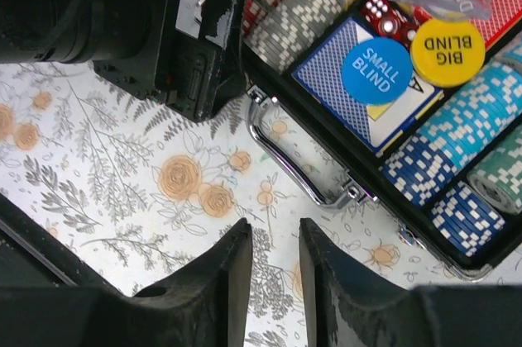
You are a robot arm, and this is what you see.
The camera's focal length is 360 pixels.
Robot, how far are your fingertips from the silver handle at <262, 103>? Tell me briefly.
15 centimeters, roughly.
